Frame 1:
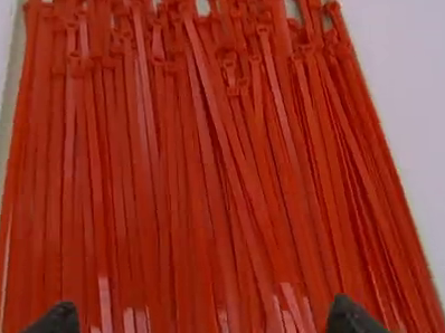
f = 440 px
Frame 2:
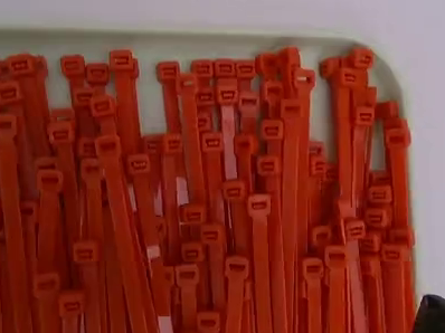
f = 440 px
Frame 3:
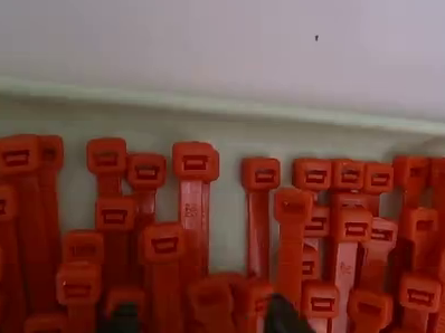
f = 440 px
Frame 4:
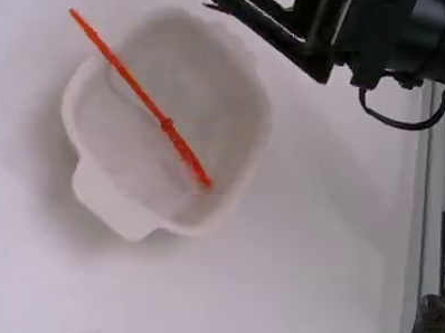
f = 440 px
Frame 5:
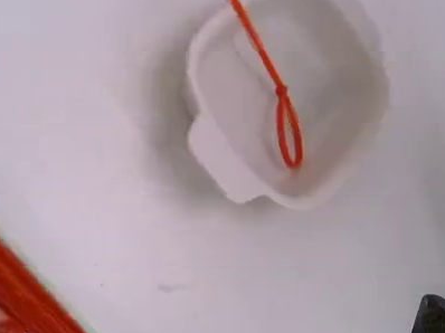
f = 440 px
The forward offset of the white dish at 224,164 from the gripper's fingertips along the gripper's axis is 16.3 cm.
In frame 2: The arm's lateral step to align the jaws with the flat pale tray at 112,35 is 3.7 cm left.
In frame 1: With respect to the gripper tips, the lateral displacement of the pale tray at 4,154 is 12.6 cm left.
